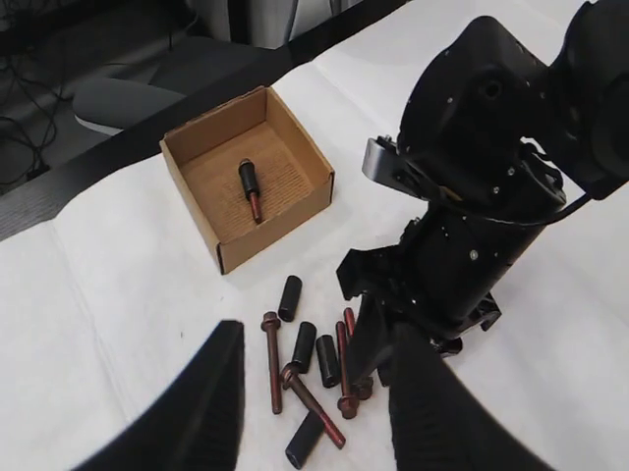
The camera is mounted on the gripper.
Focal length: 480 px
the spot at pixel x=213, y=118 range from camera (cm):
53.1
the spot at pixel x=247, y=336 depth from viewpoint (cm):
40.7
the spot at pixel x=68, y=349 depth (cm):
40.2
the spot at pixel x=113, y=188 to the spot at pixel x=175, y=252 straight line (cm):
11.4
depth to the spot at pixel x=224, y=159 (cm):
54.0
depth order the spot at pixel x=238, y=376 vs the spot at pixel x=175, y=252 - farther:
spot at pixel x=175, y=252
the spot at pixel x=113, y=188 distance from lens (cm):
51.4
